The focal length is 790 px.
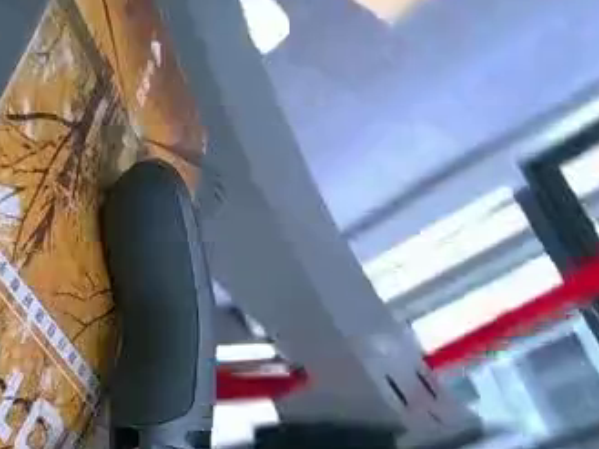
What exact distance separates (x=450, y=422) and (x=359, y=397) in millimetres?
184

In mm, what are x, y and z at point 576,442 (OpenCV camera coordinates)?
(1126, 918, 3500)

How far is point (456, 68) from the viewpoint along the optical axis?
2734 mm

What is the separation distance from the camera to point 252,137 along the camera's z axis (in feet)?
4.251

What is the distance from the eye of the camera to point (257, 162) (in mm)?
1262

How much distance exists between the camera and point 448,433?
1192 millimetres

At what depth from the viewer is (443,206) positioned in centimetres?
368.6

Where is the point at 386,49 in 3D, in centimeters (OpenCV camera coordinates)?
(23.1, -49.2, 240.2)

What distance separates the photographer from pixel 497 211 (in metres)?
3.813

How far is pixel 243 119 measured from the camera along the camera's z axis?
4.274ft

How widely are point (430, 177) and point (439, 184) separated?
0.104m

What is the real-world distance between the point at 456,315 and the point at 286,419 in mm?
2753

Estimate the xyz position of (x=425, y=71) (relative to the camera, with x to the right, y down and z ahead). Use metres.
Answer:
(0.370, -0.469, 2.647)

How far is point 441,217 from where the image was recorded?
3.749m

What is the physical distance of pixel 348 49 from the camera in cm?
229.7
